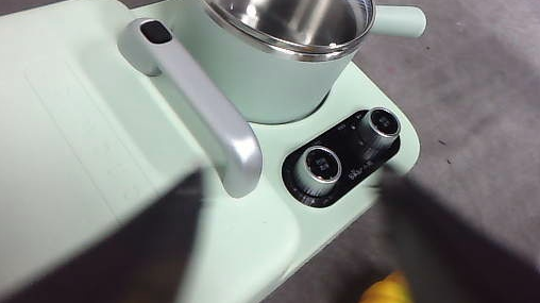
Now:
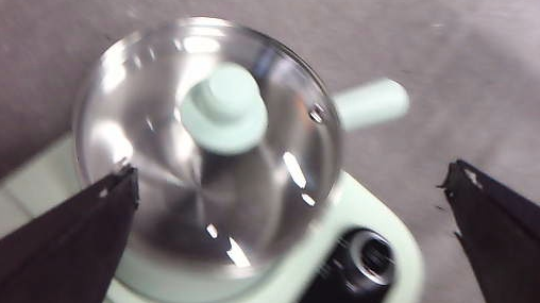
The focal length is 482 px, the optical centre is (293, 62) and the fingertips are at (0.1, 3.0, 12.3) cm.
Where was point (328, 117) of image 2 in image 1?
[365, 2]
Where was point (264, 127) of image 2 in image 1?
out of view
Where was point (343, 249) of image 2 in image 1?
[357, 118]
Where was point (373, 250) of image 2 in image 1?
[381, 116]
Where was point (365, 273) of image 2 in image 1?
[374, 129]
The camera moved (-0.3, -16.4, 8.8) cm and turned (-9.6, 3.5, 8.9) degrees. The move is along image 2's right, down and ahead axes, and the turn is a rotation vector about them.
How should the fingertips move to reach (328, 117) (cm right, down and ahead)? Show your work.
In image 1: (365, 2)
Lens distortion: small
Without the rotation = (365, 2) rotated by (9.6, -3.5, -8.9) degrees = (320, -90)
Shift in y = -90 - 117 = -207 px
Pixels from centre = -90 - 62 = -152 px
Depth = (focal length * move down - pixels from centre * move ahead) / shift = (482 * (-16.4) - (-152) * 8.8) / (-207) = (-7904.8 - (-1337.6)) / (-207) = -6567.2 / (-207) = 31.7 cm
Right of the camera = (x - centre x) * depth / focal length = (328 - 293) * 31.7 / 482 = 2.3 cm
Down from the camera = (y - centre y) * depth / focal length = (117 - 62) * 31.7 / 482 = 3.6 cm
From the fingertips = (right, down, depth) - fingertips = (2.3, 3.6, 31.7) - (0.1, 3.0, 12.3) = (2.2, 0.6, 19.4) cm
Would the fingertips close on that exact spot? no
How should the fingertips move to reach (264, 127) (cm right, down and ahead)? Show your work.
In image 1: out of view, so can't triangulate
Estimated depth: about 27.6 cm
Right of the camera = (x - centre x) * depth / focal length = (264 - 293) * 27.6 / 482 = -1.7 cm
Down from the camera = (y - centre y) * depth / focal length = (127 - 62) * 27.6 / 482 = 3.7 cm
From the fingertips = (right, down, depth) - fingertips = (-1.7, 3.7, 27.6) - (0.1, 3.0, 12.3) = (-1.8, 0.7, 15.3) cm
Would the fingertips close on that exact spot? no
